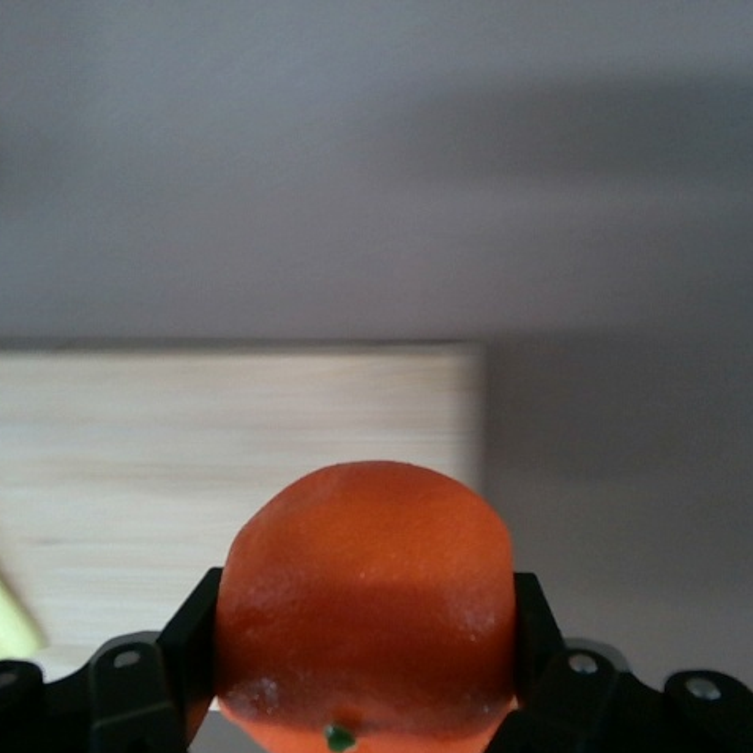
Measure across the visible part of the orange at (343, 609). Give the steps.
Real size ≈ 6.2 cm
Endpoints: (217, 609), (513, 609)
Size in the image = 513 − 217 = 296 px
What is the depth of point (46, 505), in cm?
30.6
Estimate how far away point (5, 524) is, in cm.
31.4
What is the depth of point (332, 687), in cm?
11.4
